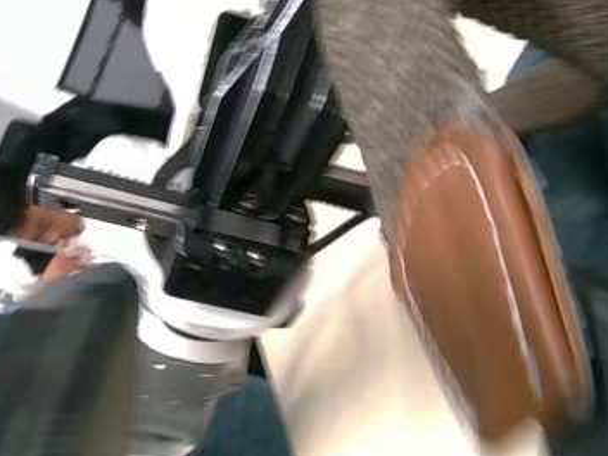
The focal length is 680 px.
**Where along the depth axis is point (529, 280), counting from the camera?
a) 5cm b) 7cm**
b)

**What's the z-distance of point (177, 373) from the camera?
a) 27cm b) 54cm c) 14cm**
a)

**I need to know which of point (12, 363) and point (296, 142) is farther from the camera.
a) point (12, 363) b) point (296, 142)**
b)

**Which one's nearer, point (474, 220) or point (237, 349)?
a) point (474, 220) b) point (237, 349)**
a)

